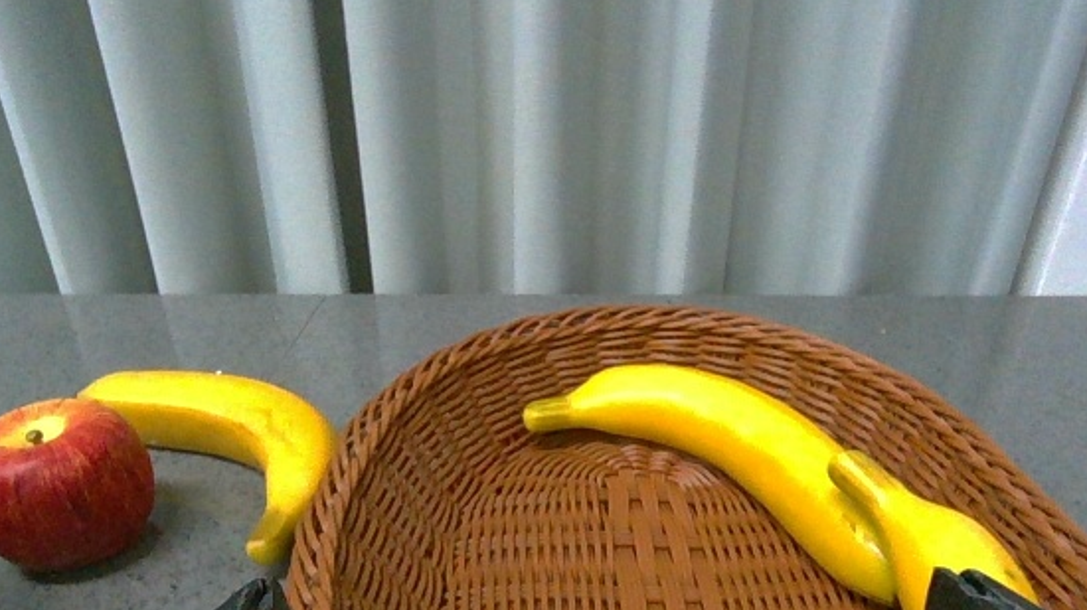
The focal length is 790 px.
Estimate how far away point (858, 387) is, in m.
0.37
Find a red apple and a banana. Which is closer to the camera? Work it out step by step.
Red apple: at (54, 480), depth ≈ 31.4 cm
Banana: at (248, 421), depth ≈ 38.9 cm
Depths: 31.4 < 38.9
Closer: red apple
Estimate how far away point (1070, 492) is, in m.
0.39
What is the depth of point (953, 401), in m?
0.48
